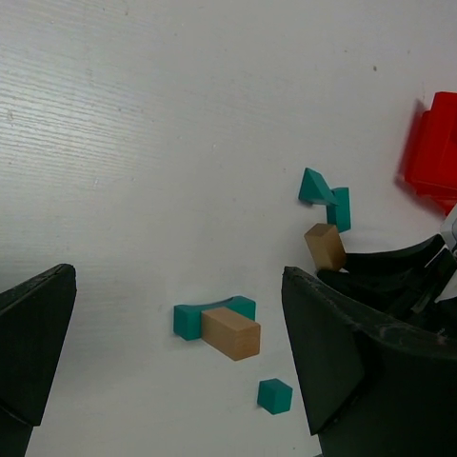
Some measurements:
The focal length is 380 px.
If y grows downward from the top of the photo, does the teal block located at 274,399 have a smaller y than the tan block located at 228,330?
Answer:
No
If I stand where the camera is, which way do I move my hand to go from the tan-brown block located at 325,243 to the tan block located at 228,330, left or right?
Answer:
Left
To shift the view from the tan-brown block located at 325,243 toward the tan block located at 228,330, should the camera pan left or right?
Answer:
Left
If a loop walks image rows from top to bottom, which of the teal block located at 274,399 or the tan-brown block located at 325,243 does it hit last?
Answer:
The teal block
